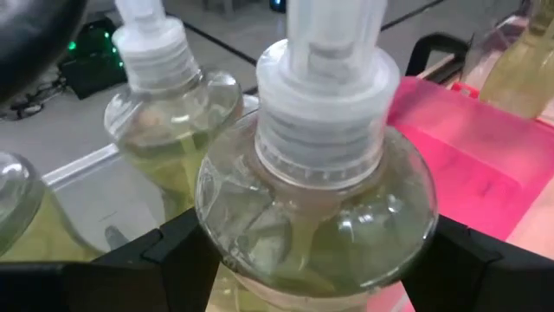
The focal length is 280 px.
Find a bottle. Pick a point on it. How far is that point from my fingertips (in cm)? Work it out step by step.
Where the fingertips would meet: pixel (304, 207), depth ≈ 11.0 cm
Bottle: pixel (318, 215), depth ≈ 6.5 cm
Forward = object depth - fingertip depth = 6.5 - 11.0 = -4.5 cm
Right of the fingertips ≈ -0.1 cm
Down from the fingertips ≈ -0.6 cm
Straight-line distance = √(forward² + right² + down²) = √((-4.5)² + (-0.1)² + (-0.6)²) = 4.5 cm
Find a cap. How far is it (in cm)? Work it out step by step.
Pixel: (330, 77)
Edge pixels: (259, 93), (393, 94)
Apparent size = √((393 - 259)² + (94 - 93)²) = 134 px
Actual size ≈ 2.7 cm
Distance = focal length · actual size / apparent size = 280 · 2.7 / 134 = 5.6 cm
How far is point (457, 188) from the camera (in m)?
0.319
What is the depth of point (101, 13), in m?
2.148
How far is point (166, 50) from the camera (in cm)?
10.5
